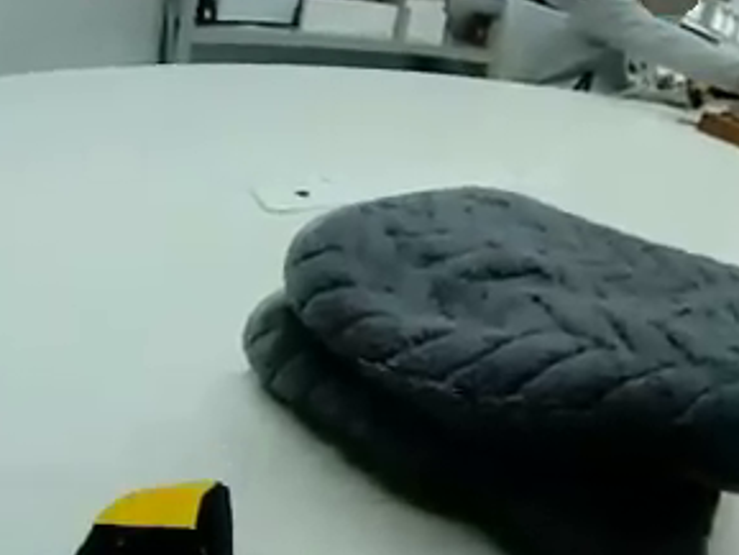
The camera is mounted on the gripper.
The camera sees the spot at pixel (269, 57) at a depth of 247.6cm.
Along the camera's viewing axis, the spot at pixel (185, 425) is 18.6cm out.
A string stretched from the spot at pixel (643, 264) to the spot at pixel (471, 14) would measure 302.7cm.
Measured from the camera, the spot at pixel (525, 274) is 18.9cm away.
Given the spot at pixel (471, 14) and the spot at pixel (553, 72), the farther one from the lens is the spot at pixel (471, 14).
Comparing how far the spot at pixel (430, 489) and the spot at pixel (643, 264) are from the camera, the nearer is the spot at pixel (430, 489).
